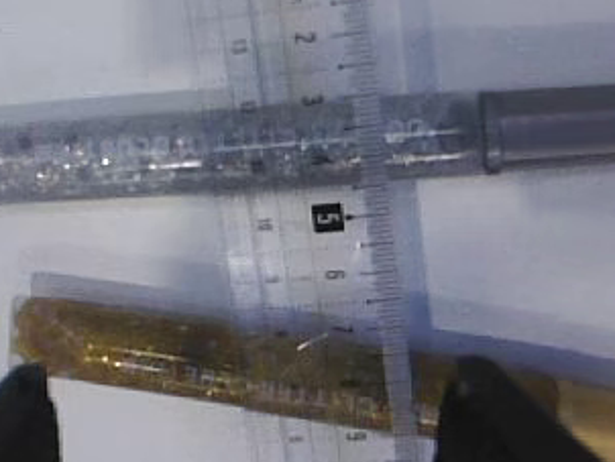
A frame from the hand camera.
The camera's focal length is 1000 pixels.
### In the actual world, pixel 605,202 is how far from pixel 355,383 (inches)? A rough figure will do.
That's roughly 2 inches.

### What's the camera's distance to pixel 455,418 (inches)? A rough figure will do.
4 inches or so.

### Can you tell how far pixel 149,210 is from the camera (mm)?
186 millimeters or so.

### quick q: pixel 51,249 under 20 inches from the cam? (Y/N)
Y

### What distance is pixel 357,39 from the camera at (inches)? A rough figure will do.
Its depth is about 7 inches.

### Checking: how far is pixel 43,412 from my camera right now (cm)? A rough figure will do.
The depth is 11 centimeters.

